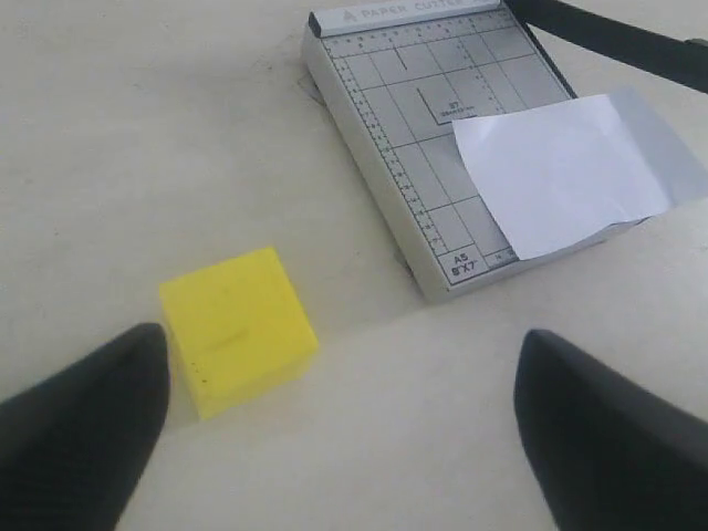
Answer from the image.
Would a robot that picked up the yellow cube at (245, 340) and carried it to the paper at (566, 170) need to move it farther from the camera or closer to the camera?
Answer:
Farther.
With the gripper held still, toward which side of the image should the paper at (566, 170) be moved to come in line with it?
Answer:
Left.
As the image shows it, is the yellow cube at (245, 340) left or right of the paper at (566, 170)?
Answer:
Left.
In the displayed image, does the paper at (566, 170) lie down or up relative to the yellow cube at (245, 340)?
Answer:
Up.
